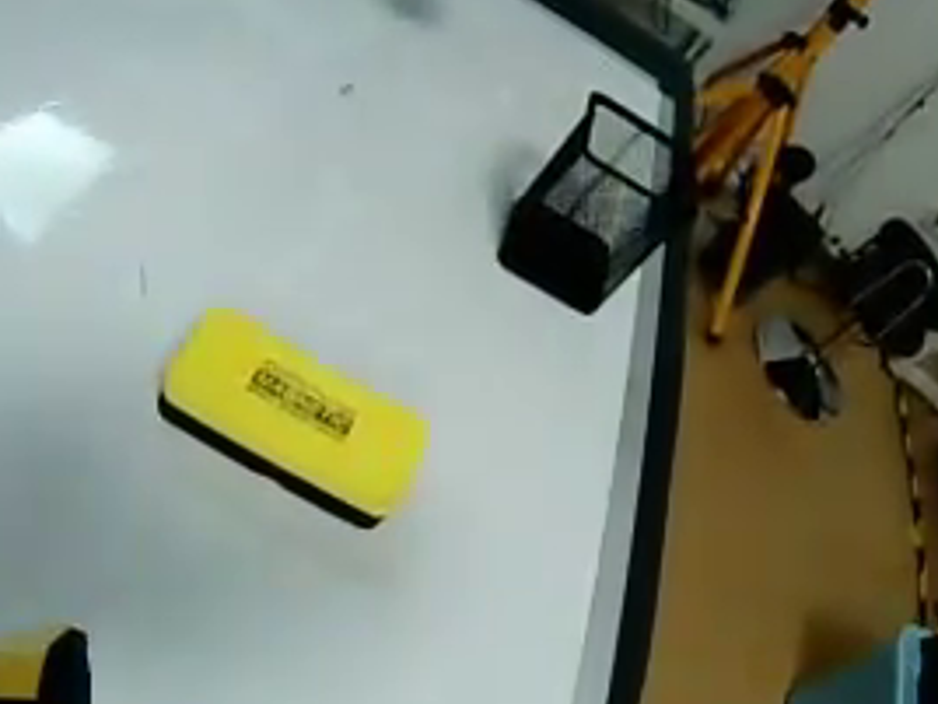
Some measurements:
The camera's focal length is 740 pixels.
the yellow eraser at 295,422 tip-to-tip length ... 11 cm.
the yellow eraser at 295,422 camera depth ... 29 cm.
